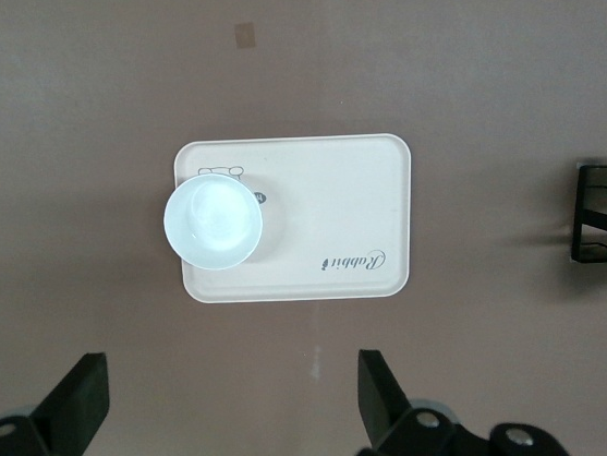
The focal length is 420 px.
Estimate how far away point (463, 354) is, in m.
0.60
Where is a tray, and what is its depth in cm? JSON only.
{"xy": [344, 194], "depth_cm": 55.9}
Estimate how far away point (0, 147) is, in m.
0.56
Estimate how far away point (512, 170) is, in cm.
55.1
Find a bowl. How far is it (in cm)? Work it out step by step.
Location: (214, 220)
Endpoints: (164, 222), (262, 222)
Size in pixels = 262 − 164 = 98 px
Actual size ≈ 12.0 cm
Distance from the camera = focal length × actual size ÷ size in pixels = 420 × 12.0 ÷ 98 = 51.4 cm
